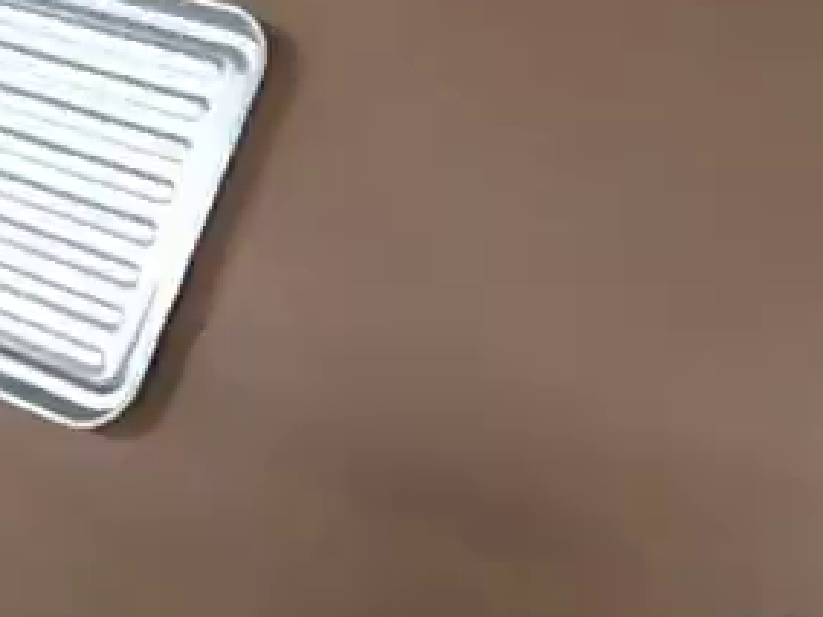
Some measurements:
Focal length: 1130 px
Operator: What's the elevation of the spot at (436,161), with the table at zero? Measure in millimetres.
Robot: 0 mm.
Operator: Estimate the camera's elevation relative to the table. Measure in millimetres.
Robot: 432 mm.
